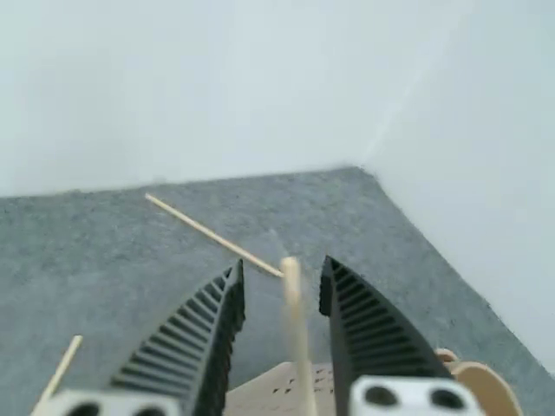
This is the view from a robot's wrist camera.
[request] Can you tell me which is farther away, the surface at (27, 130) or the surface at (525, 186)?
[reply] the surface at (525, 186)
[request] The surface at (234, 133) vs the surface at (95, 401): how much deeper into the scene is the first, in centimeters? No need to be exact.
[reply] 44 cm
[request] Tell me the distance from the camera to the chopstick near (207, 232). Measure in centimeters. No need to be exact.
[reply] 37 cm
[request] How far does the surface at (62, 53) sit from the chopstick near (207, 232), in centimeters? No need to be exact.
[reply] 21 cm
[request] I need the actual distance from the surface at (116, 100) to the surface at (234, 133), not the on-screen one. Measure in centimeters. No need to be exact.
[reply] 15 cm
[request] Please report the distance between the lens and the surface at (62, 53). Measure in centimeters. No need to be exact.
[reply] 36 cm
